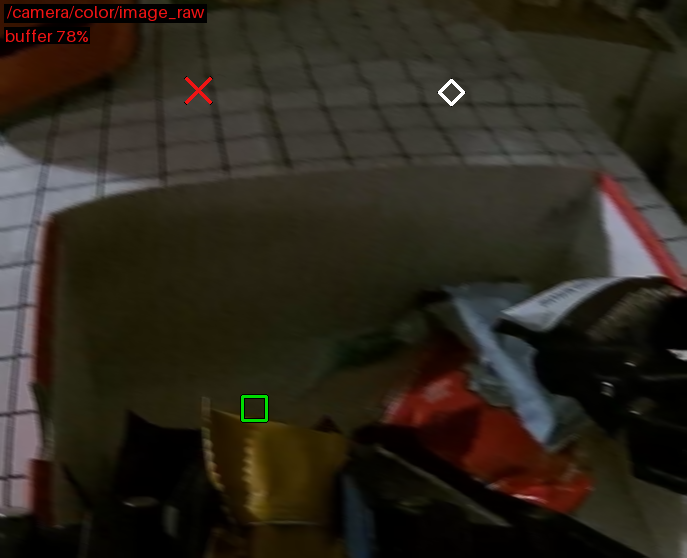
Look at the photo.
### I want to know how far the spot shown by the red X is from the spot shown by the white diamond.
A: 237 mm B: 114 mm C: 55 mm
A: 237 mm

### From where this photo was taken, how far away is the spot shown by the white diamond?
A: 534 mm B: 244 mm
A: 534 mm

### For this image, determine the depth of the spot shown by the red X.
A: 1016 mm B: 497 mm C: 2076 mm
B: 497 mm

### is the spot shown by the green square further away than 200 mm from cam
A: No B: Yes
B: Yes

